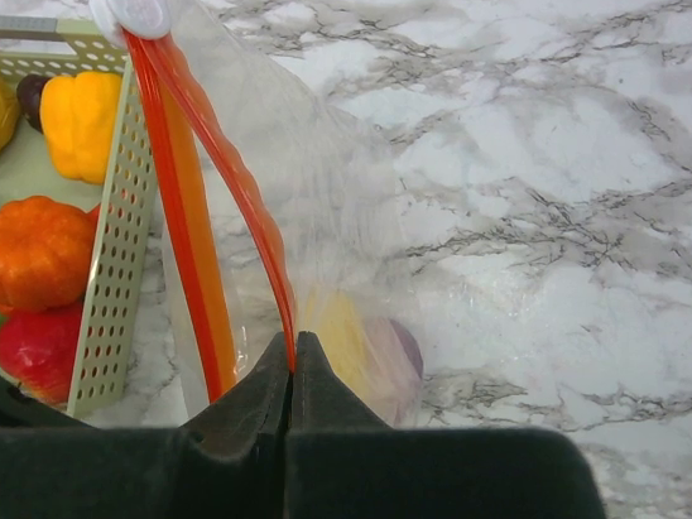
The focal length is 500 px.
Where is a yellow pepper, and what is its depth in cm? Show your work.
Location: (80, 105)
Edge pixels: (68, 178), (84, 72)
Size in the image = sqrt((84 - 68)^2 + (178 - 72)^2) = 107 px
Physical size ≈ 8.0 cm
Distance from the camera = focal length * physical size / size in the image = 500 * 8.0 / 107 = 37.4 cm
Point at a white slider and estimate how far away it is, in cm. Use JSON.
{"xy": [128, 1], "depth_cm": 11.0}
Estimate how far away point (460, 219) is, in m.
0.39
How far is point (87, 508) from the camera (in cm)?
3.0
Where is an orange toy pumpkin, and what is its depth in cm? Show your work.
Location: (32, 251)
Edge pixels: (22, 310), (39, 196)
Size in the image = sqrt((39 - 22)^2 + (310 - 196)^2) = 115 px
Physical size ≈ 7.9 cm
Distance from the camera = focal length * physical size / size in the image = 500 * 7.9 / 115 = 34.3 cm
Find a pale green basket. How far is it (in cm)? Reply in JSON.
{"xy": [20, 46], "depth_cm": 40.8}
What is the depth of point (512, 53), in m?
0.40
